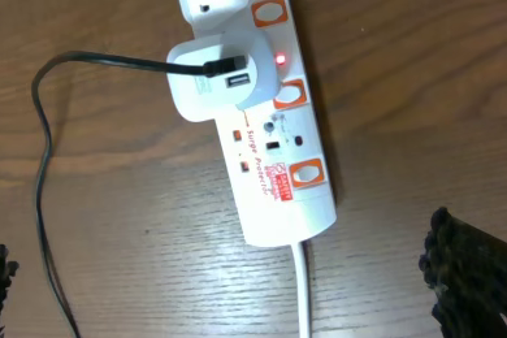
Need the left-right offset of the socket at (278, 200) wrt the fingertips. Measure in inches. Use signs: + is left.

-2.1

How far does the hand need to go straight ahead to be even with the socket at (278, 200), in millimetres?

163

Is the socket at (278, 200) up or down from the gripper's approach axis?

down

